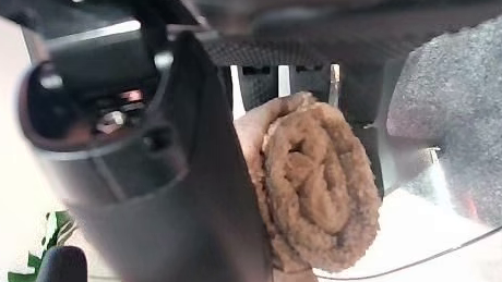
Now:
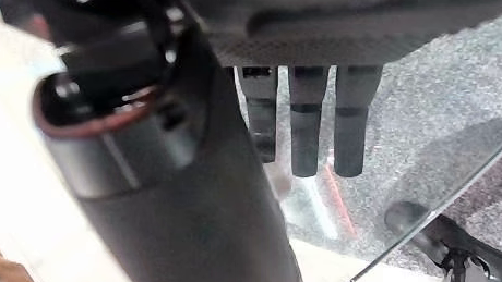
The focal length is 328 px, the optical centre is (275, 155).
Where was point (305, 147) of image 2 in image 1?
moved
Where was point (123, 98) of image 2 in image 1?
on the gripper
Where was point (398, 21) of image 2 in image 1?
on the gripper
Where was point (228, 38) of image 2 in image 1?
on the gripper
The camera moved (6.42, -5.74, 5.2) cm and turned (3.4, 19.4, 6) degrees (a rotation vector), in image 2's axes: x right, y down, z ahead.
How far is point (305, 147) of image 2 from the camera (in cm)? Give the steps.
Same point in image 1: it moved, so can't triangulate
Depth ~ 15.9 cm
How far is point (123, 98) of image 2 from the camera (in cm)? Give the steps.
Same point in image 1: it moves with the camera, so can't triangulate
Depth ~ 5.7 cm
